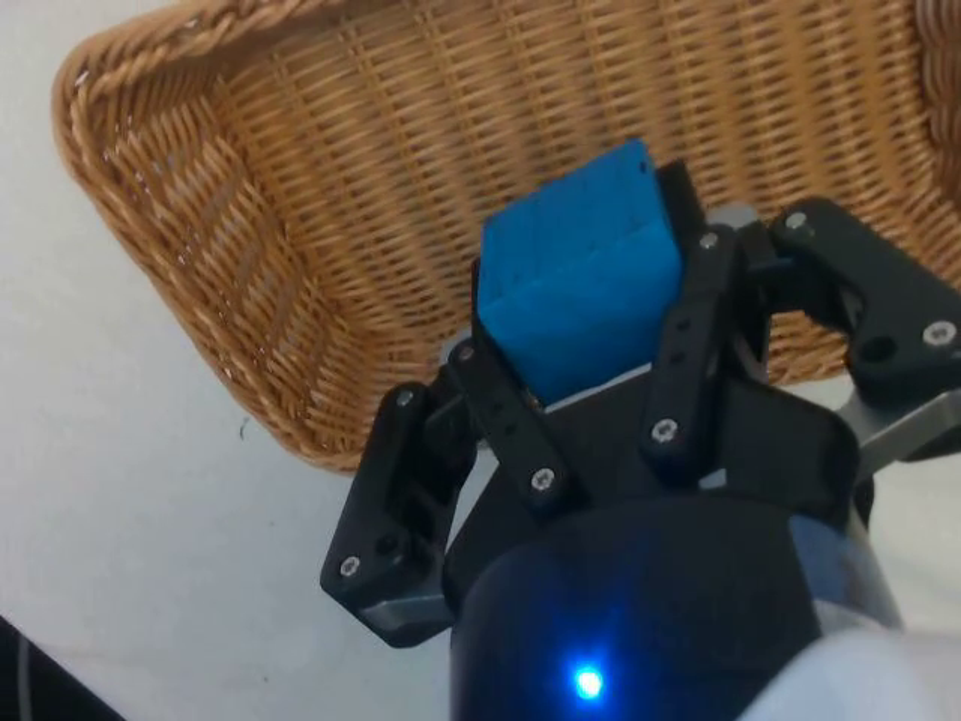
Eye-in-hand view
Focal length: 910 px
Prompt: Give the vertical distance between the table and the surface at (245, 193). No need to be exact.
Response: 2 centimetres

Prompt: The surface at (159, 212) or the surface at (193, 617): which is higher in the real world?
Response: the surface at (159, 212)

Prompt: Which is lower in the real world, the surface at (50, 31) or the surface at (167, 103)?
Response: the surface at (50, 31)

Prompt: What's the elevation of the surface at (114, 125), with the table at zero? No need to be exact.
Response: 6 centimetres

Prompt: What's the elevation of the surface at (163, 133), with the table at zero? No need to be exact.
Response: 4 centimetres

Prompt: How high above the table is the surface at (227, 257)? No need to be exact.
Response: 4 centimetres

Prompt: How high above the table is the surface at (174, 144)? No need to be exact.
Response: 4 centimetres

